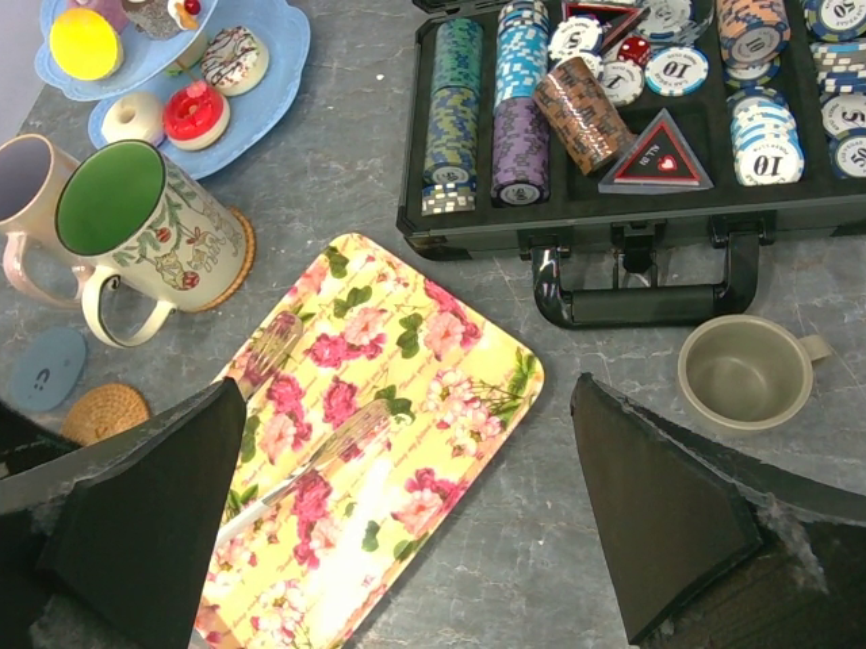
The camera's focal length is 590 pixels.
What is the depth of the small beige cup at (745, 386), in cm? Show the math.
True size ≈ 6.9 cm
Edges: (730, 436), (765, 321)
Size in the image = √((765 - 730)² + (436 - 321)²) = 120 px
Depth = focal length × true size / size in the image = 590 × 6.9 / 120 = 33.9 cm
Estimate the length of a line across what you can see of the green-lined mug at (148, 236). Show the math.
True size ≈ 14.3 cm
Edges: (104, 149), (187, 311)
Size in the image = √((187 - 104)² + (311 - 149)²) = 182 px
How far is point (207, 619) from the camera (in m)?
0.415
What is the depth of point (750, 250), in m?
0.357
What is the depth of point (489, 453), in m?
0.389
